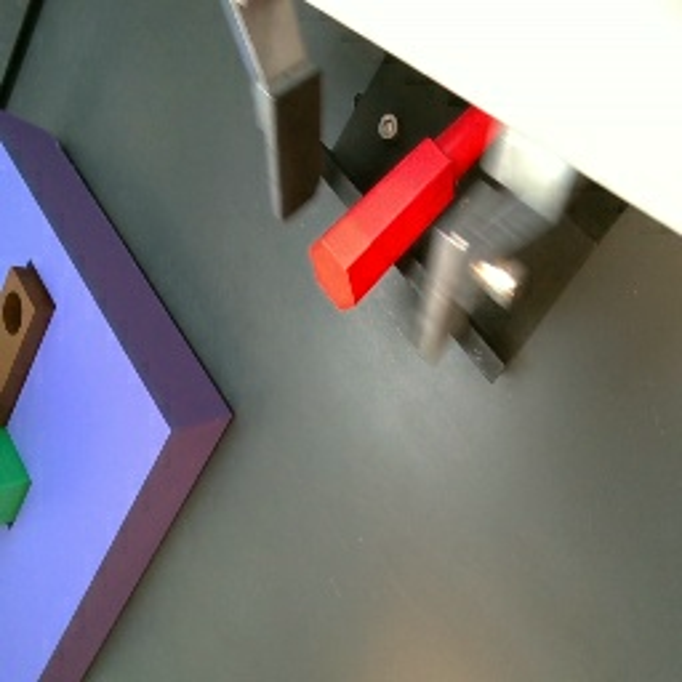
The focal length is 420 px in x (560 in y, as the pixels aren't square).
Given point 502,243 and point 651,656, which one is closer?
point 502,243

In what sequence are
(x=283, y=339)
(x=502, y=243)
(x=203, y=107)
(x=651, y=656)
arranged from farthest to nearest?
(x=203, y=107) > (x=283, y=339) > (x=651, y=656) > (x=502, y=243)

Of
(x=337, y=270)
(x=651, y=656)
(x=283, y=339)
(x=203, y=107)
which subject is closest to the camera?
(x=337, y=270)

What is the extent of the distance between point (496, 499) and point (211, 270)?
189 millimetres

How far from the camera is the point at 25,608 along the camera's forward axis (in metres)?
0.25

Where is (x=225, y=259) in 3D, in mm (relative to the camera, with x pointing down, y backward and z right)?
(-39, -258, -66)

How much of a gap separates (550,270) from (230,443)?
7.41 inches

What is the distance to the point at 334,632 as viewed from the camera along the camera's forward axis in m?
0.23

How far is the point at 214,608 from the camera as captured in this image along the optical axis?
0.26m

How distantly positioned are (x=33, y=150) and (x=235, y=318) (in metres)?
0.17

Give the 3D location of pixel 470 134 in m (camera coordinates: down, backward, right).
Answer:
(-0.062, -0.163, 0.054)

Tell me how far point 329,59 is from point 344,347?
0.392 ft

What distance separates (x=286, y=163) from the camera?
0.16 metres

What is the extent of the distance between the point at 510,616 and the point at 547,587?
0.80 inches

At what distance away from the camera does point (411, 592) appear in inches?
8.32

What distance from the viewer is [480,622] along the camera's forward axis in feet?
0.65

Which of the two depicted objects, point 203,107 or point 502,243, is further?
point 203,107

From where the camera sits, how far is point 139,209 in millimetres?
287

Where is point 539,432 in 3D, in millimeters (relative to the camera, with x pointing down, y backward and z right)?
(30, -188, 94)

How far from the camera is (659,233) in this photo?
0.17 metres

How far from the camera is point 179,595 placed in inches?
10.73

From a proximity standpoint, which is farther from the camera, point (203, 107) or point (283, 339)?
point (203, 107)

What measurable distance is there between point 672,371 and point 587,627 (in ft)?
0.29
